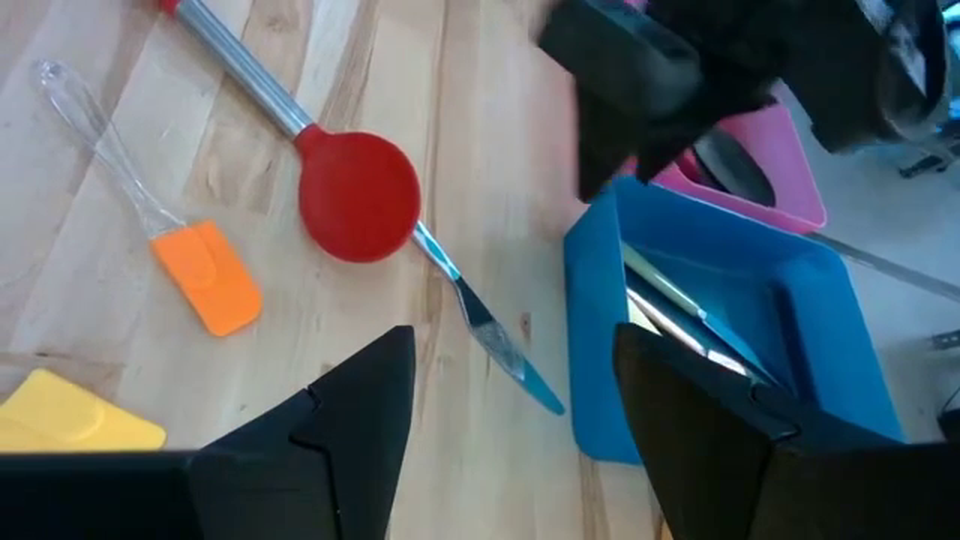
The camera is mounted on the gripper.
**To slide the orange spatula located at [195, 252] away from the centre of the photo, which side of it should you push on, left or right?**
Right

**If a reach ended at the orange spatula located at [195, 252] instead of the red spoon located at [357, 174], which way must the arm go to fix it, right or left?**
Right

